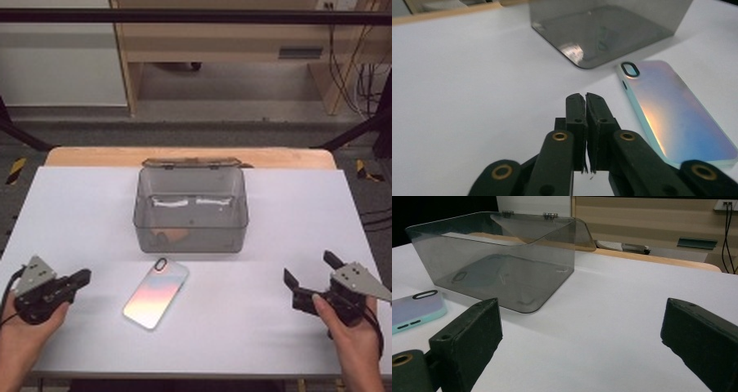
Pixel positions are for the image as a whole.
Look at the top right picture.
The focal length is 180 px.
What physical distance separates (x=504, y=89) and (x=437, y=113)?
7.1 centimetres

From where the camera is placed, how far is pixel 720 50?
0.966 ft

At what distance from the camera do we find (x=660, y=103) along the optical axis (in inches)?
8.05

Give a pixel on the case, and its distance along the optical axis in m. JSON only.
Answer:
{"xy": [670, 110], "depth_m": 0.198}

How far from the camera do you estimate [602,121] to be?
0.078m

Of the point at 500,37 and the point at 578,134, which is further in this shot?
the point at 500,37

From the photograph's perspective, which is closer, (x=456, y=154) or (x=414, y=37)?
(x=456, y=154)

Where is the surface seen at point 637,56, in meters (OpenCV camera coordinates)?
(0.110, -0.063, 0.268)

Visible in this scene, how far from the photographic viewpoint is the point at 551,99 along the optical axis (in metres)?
0.201

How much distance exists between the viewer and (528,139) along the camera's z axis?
165 millimetres

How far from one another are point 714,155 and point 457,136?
237mm

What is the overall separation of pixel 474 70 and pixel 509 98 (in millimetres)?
72

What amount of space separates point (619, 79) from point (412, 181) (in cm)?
22.8

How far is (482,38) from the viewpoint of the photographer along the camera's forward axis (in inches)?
11.22

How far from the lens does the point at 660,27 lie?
27.7 centimetres

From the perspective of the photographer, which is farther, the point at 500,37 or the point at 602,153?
the point at 500,37

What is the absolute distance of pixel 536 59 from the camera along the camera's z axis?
0.252m

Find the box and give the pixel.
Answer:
(608, 28)

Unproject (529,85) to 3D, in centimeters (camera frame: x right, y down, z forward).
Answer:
(-4.3, -1.5, 21.5)
